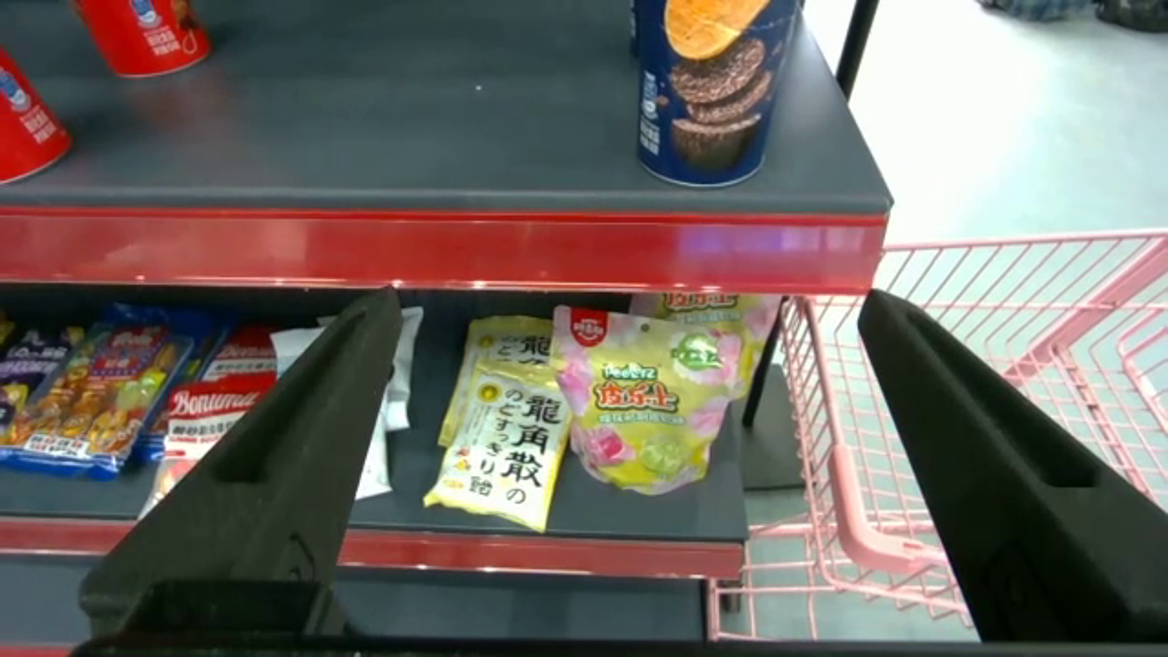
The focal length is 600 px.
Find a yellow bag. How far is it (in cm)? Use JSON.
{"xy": [511, 420], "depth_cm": 66.2}
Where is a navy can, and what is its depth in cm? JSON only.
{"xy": [710, 83], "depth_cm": 25.5}
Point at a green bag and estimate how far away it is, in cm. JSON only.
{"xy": [650, 395], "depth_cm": 54.8}
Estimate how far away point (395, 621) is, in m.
0.913
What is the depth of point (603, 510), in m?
0.618
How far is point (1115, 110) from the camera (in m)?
2.210
